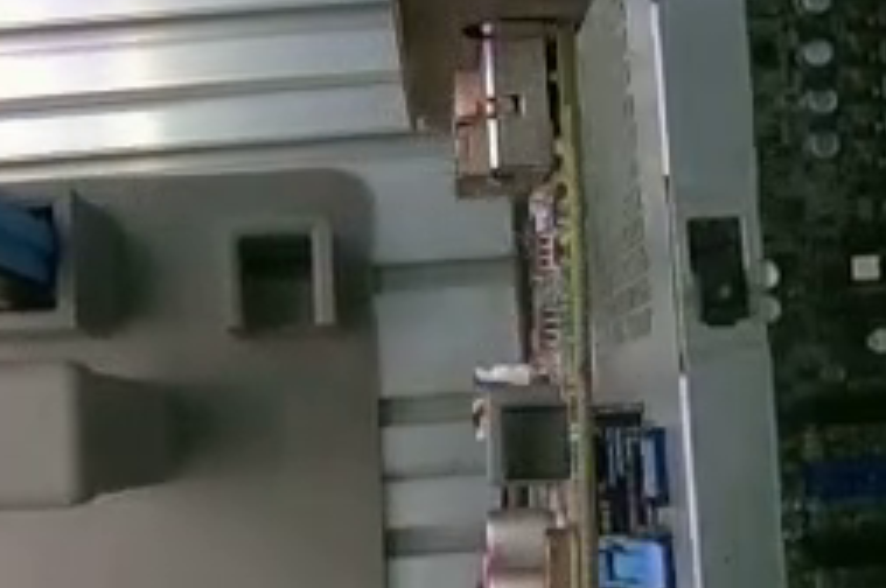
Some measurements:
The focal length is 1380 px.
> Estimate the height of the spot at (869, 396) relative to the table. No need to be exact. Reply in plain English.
Its height is 17 millimeters.
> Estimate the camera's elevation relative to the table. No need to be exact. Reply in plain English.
It's 415 millimeters up.
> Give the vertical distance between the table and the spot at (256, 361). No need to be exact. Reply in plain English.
It's 0 millimeters up.
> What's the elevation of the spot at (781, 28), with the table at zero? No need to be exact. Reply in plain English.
It's 17 millimeters up.
